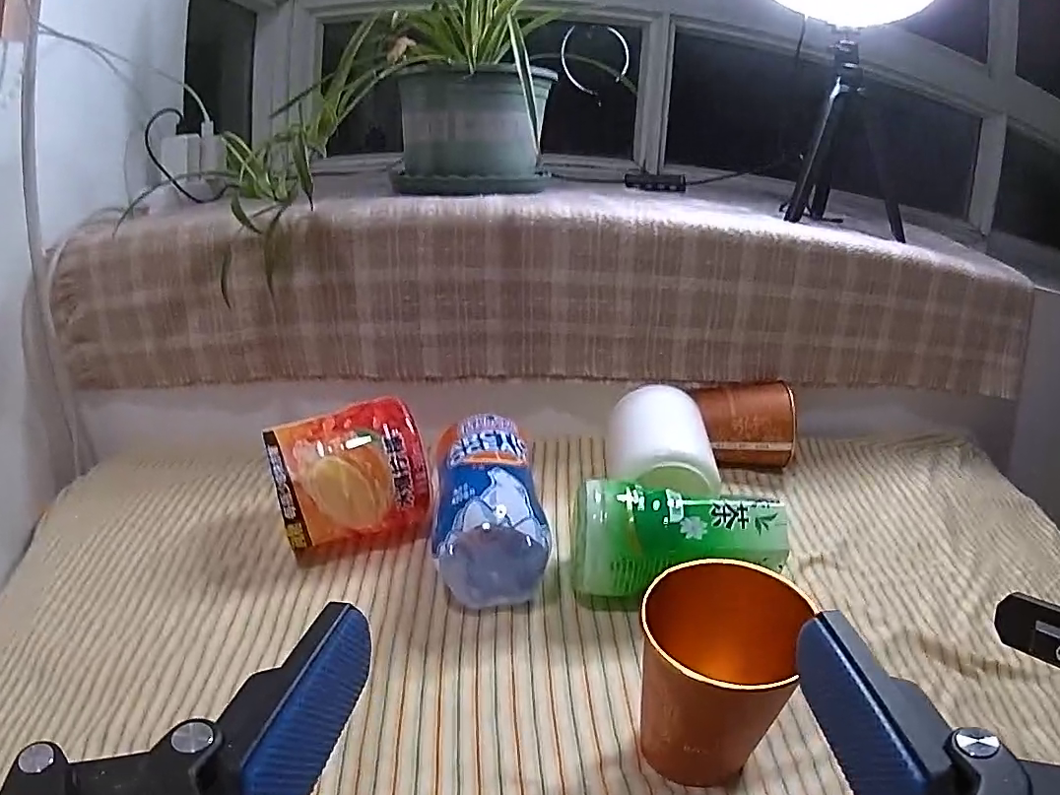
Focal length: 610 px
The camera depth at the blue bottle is 0.301 meters.
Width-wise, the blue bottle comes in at 0.058 meters.
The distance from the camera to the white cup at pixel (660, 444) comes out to 0.376 meters.
